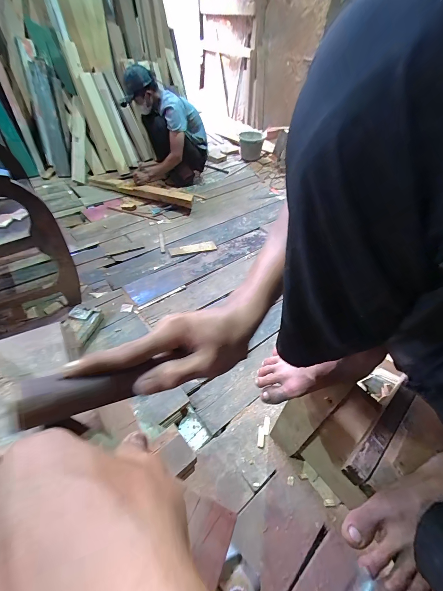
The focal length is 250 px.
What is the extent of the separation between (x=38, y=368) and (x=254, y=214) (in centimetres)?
187.2

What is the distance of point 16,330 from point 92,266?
47.3cm

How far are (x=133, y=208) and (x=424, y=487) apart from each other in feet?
6.52

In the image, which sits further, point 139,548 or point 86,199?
point 86,199

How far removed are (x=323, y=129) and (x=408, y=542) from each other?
0.45m

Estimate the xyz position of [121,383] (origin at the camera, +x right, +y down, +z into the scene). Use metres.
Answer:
(-0.083, 0.073, 0.211)

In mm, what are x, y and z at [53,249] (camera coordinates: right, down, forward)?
(-676, -185, 1025)

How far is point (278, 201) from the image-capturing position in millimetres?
2114

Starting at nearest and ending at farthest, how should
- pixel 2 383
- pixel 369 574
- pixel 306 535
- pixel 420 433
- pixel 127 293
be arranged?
pixel 2 383 < pixel 369 574 < pixel 420 433 < pixel 306 535 < pixel 127 293

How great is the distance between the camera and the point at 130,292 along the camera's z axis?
1.27 metres

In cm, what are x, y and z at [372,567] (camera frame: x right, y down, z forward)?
(17.8, 32.1, 30.1)

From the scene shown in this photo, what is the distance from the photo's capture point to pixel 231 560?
0.46m

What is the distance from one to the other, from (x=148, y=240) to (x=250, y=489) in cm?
137.6

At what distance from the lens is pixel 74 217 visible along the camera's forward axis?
1748mm

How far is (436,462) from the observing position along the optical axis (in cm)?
34.5

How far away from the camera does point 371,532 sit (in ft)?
1.05

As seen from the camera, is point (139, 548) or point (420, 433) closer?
point (139, 548)

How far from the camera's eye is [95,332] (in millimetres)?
1070

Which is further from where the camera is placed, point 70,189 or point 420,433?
point 70,189

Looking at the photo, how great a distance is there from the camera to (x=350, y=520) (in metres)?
0.33

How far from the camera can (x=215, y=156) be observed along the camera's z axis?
2.57 meters

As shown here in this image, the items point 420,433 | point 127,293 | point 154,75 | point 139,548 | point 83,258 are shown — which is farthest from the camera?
point 154,75

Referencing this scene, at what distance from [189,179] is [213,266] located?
1.13 m
